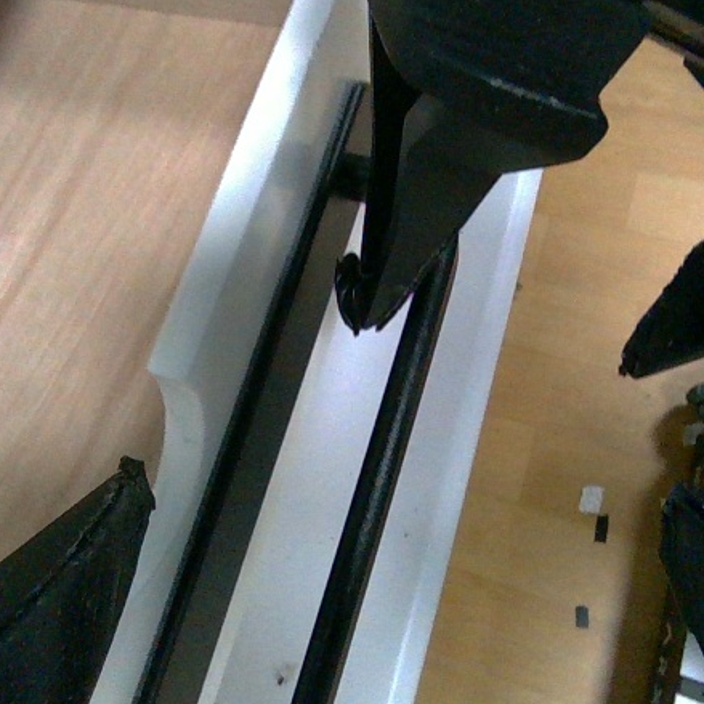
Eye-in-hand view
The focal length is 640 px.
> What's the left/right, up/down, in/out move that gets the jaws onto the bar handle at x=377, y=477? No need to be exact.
0 cm left, 2 cm down, 2 cm forward.
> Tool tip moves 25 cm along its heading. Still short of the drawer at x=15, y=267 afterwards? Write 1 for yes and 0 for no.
0
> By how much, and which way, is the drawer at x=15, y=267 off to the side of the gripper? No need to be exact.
14 cm left.
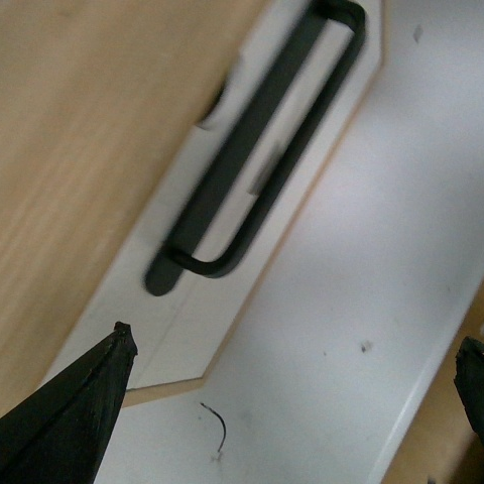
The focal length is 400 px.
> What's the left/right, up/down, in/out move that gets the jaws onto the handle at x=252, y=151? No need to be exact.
1 cm left, 1 cm up, 12 cm forward.
